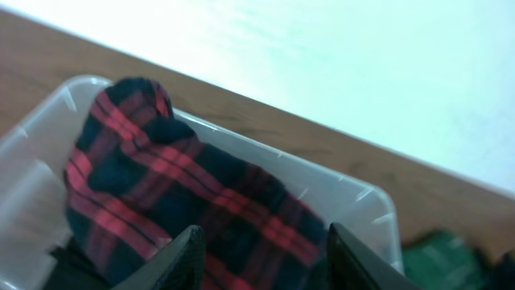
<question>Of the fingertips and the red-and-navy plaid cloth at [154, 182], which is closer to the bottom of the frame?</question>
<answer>The fingertips are nearer the bottom of the frame than the red-and-navy plaid cloth at [154, 182].</answer>
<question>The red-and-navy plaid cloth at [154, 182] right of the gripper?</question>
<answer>No</answer>
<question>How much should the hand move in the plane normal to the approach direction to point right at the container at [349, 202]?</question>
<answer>You'd move 5 in to the right and 6 in down.</answer>
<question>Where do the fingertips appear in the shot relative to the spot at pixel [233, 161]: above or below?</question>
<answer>The fingertips appear below the spot at pixel [233, 161] in the shot.</answer>
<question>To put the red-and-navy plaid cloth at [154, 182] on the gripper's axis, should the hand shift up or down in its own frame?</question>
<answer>Go down.</answer>
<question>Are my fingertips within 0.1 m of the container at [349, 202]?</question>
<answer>No</answer>
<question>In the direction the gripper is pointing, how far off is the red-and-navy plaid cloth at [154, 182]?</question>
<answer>5 in along the approach axis.</answer>
